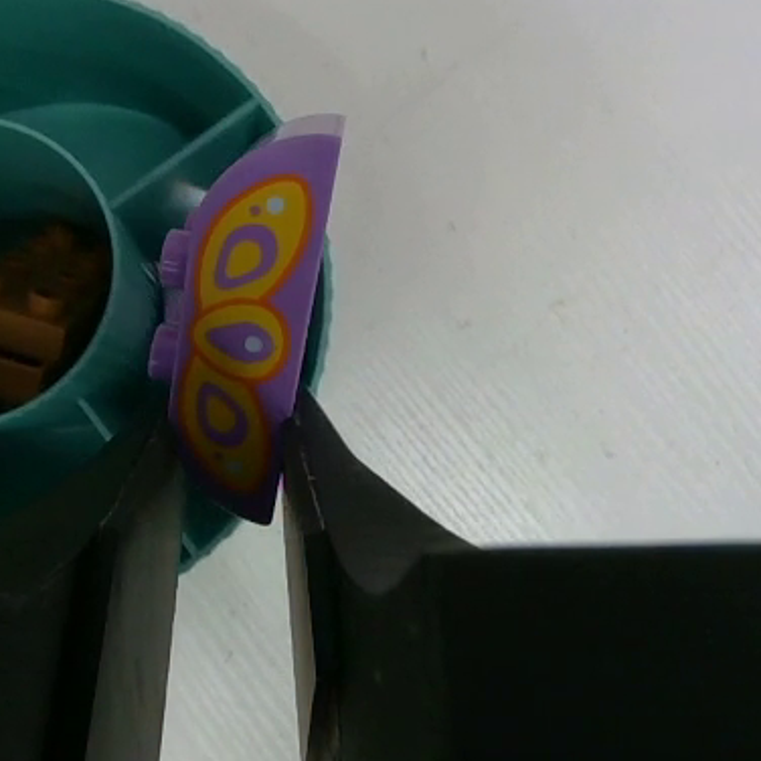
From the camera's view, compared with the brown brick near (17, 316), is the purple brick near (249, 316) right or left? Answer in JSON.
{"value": "right"}
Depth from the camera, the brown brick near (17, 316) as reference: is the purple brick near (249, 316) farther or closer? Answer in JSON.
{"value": "closer"}
